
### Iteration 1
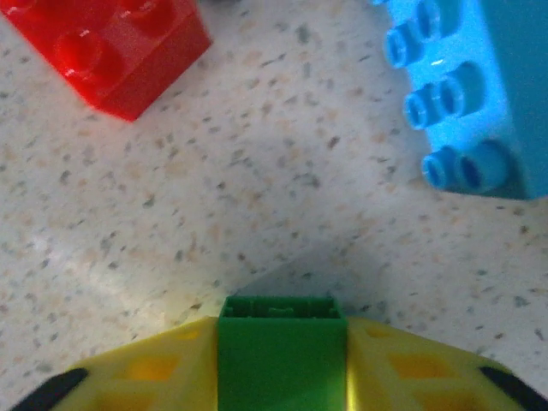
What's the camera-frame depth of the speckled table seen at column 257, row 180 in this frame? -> Estimated at 92 millimetres.
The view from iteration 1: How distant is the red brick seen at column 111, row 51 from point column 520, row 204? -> My estimate is 110 millimetres.
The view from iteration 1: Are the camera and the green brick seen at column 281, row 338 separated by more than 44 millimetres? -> Yes.

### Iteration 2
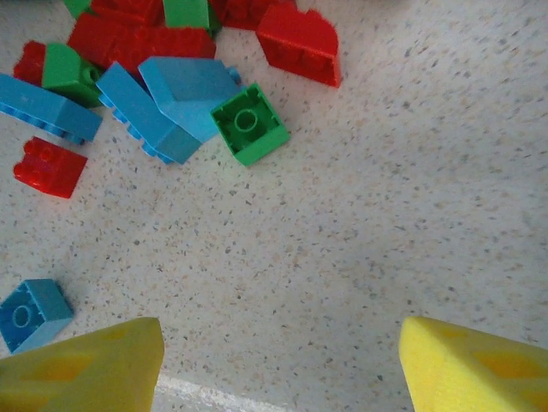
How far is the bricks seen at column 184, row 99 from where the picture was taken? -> Roughly 171 millimetres.

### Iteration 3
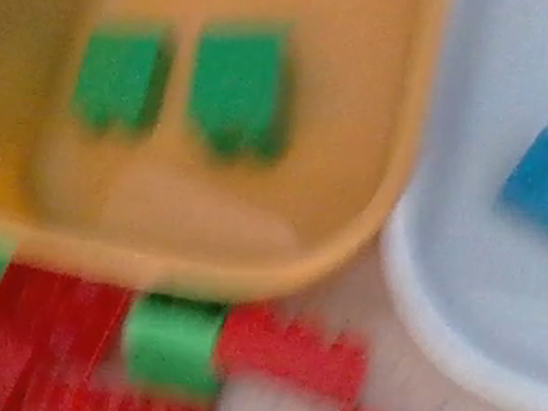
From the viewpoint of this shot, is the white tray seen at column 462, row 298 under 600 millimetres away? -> Yes.
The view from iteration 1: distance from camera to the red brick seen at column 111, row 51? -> Looks like 68 millimetres.
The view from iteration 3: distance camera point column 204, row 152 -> The camera is 284 millimetres from point column 204, row 152.
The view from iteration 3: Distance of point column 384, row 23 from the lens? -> It's roughly 286 millimetres from the lens.
